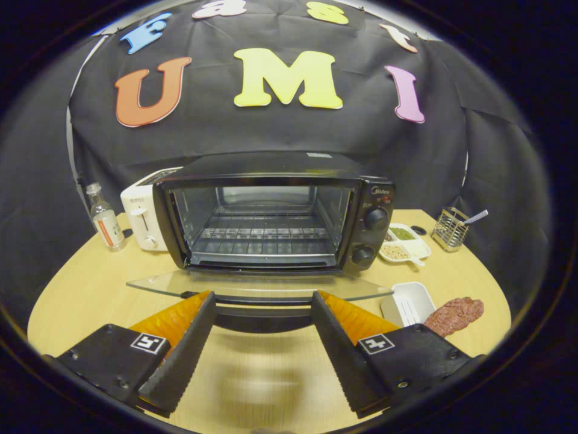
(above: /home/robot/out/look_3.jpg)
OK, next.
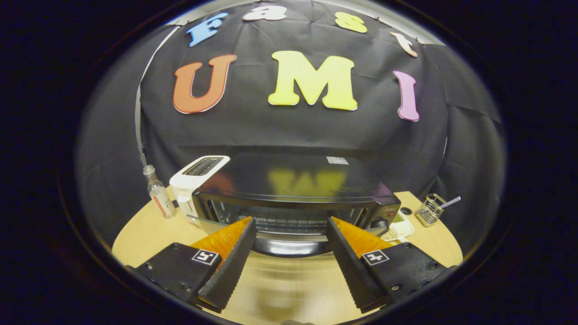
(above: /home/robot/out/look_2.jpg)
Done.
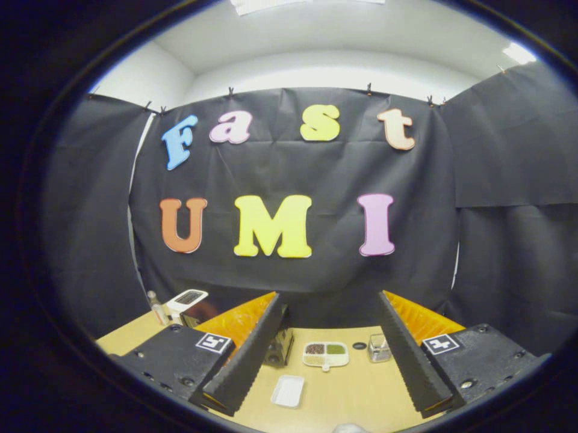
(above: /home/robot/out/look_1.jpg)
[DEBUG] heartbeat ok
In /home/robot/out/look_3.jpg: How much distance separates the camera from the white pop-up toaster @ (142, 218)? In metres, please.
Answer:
0.30
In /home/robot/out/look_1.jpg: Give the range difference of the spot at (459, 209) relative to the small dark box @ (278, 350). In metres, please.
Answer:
0.27
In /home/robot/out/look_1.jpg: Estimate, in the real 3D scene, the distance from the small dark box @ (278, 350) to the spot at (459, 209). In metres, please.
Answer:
1.04
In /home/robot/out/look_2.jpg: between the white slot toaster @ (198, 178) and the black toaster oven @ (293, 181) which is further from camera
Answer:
white slot toaster
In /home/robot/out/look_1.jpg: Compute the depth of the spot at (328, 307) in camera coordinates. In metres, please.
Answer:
0.78
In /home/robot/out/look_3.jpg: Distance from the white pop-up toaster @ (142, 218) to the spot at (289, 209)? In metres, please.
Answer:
0.34
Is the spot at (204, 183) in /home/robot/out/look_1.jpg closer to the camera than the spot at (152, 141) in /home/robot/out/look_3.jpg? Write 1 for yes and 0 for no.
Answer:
0
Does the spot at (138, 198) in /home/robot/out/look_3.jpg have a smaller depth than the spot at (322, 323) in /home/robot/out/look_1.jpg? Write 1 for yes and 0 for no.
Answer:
1
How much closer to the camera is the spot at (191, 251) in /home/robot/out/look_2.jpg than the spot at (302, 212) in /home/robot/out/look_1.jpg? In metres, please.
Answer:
0.79
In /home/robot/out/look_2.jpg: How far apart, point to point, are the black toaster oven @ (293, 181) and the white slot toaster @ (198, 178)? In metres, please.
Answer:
0.23
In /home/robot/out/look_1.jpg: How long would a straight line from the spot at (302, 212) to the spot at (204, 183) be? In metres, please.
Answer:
0.53
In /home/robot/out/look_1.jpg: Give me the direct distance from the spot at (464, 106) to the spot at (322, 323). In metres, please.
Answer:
1.49
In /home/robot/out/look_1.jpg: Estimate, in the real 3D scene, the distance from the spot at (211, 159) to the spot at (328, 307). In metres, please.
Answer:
1.01
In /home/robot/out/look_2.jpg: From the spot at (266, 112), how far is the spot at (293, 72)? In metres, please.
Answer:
0.23
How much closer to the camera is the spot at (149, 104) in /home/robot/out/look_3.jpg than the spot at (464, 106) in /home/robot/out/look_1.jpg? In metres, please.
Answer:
0.09
